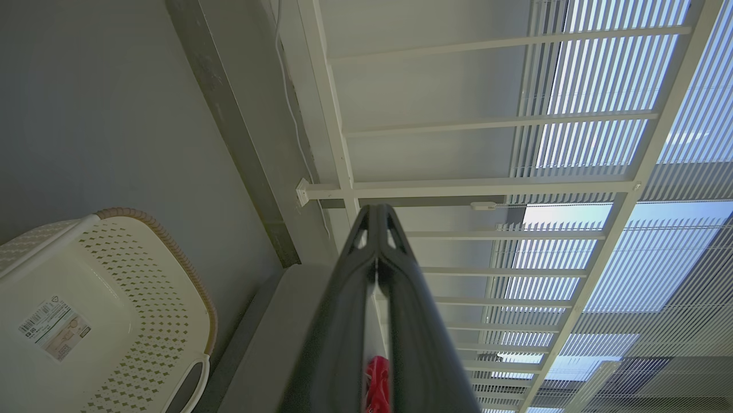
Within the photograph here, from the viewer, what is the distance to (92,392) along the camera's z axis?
37.2 cm

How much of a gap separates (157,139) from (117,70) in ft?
0.404

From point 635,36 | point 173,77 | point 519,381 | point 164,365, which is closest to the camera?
point 164,365

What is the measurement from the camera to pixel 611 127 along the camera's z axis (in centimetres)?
78.9

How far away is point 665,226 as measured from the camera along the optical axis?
102.4 cm

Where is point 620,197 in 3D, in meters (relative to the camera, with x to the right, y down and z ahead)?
(0.799, 0.000, 0.847)

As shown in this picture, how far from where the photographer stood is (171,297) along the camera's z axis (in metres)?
0.429

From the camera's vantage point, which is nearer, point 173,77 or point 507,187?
point 173,77

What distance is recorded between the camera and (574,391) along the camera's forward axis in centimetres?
192.5

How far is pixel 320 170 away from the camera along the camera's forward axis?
1075 millimetres

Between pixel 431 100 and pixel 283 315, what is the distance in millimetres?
760

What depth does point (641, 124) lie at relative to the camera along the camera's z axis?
76.8 centimetres

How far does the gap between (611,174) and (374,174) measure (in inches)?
30.31

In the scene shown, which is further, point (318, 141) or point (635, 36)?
point (318, 141)

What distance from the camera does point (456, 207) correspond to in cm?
107.5

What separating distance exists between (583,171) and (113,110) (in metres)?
1.181

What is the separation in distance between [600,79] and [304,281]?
962mm

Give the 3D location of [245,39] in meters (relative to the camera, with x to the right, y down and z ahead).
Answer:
(-0.289, -0.377, 0.653)

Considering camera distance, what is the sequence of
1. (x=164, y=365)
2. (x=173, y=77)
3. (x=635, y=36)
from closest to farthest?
(x=164, y=365) → (x=173, y=77) → (x=635, y=36)

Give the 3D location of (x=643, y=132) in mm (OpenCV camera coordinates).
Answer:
(757, -177, 726)

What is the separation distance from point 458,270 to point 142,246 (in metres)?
1.012

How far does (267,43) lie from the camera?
29.50 inches

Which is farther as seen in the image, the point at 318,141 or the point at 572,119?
the point at 318,141
